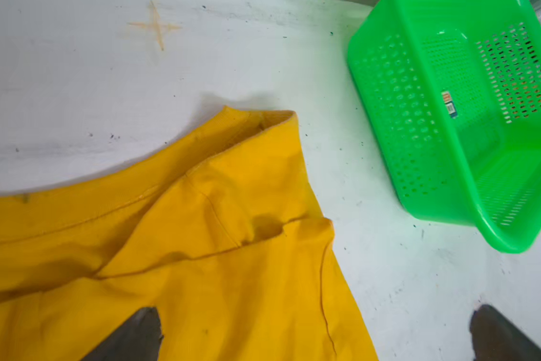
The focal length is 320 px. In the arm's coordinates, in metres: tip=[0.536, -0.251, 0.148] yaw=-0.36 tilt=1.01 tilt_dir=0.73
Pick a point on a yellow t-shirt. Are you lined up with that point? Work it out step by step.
Yellow t-shirt: at (200, 234)
Where the gripper would land if it went straight down: (185, 308)
Offset right in the image ≈ 0.004 m
Offset up in the image ≈ 0.040 m
Image right, in the arm's axes = (cos(yaw), sin(yaw)) = (cos(-0.36), sin(-0.36)) = (0.936, -0.352)
Image up, in the arm's axes = (-sin(yaw), cos(yaw)) = (0.352, 0.936)
Move = offset right × image right + offset up × image up = 0.004 × (0.936, -0.352) + 0.040 × (0.352, 0.936) = (0.018, 0.036) m
Target = tip + move = (0.536, -0.251) + (0.018, 0.036) = (0.554, -0.215) m
Distance to move = √(0.018² + 0.036²) = 0.040 m
Lined up (within 0.02 m)? 0.040 ≥ 0.02, so no
